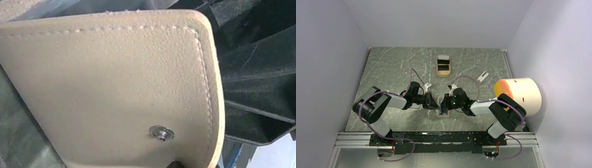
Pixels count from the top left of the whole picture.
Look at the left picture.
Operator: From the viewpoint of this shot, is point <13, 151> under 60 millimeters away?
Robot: no
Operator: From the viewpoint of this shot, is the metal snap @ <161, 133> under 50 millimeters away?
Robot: no
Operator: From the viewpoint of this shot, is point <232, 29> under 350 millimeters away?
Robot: yes
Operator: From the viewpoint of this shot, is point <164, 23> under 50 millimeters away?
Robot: no
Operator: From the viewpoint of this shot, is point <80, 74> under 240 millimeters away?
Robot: yes
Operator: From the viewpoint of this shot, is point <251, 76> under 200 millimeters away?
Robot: yes
